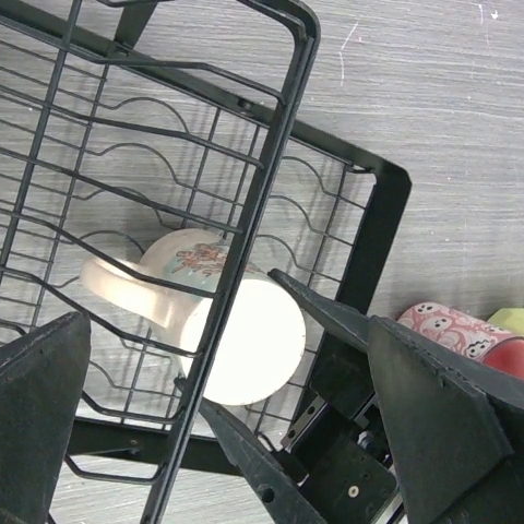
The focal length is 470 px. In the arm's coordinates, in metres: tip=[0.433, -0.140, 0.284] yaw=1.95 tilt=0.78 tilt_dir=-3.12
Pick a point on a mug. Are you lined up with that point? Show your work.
Mug: at (472, 337)
Where the gripper would land if it went straight down: (213, 309)
Error right in the image ≈ 0.280 m
Error up in the image ≈ -0.086 m
Image right, in the arm's axes = (cos(yaw), sin(yaw)) = (cos(1.95), sin(1.95)) = (-0.370, 0.929)
Image up, in the arm's axes = (-sin(yaw), cos(yaw)) = (-0.929, -0.370)
Move = error right × image right + error up × image up = 0.280 × (-0.370, 0.929) + (-0.086) × (-0.929, -0.370) = (-0.024, 0.292) m
Target = tip + move = (0.433, -0.140) + (-0.024, 0.292) = (0.409, 0.152) m
Distance to move = √((-0.024)² + 0.292²) = 0.293 m
Lined up (within 0.02 m)? 0.293 ≥ 0.02, so no
